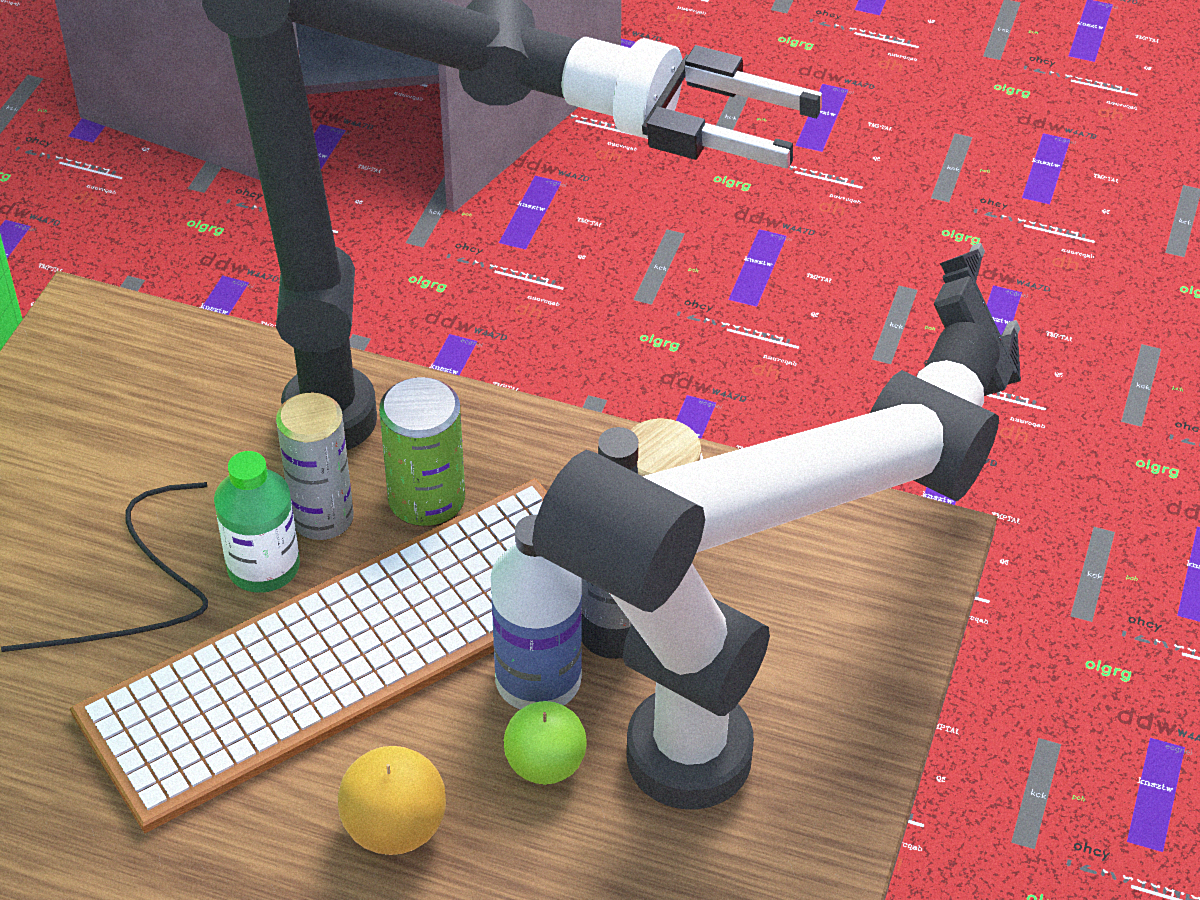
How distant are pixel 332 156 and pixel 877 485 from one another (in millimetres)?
1988

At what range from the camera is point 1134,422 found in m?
3.132

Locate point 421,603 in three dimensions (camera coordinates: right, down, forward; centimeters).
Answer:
(-14.6, 12.5, 186.1)

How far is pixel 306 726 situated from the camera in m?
1.779

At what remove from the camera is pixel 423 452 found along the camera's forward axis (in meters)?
1.856

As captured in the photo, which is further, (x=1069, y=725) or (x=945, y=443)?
(x=1069, y=725)

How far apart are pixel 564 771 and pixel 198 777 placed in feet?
0.921

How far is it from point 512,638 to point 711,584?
223 mm

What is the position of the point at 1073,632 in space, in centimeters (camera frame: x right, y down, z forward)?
(60.1, 23.2, 289.5)

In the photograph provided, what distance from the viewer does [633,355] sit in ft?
10.525

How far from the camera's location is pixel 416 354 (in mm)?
3206

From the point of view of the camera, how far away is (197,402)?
202.4 centimetres

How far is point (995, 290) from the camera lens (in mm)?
3299

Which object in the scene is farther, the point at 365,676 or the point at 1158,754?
the point at 1158,754

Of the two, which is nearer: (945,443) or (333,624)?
(945,443)

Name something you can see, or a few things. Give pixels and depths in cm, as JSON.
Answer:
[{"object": "can", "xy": [423, 451], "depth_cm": 185.5}]

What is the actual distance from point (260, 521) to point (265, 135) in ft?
1.014

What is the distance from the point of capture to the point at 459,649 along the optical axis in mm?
1831
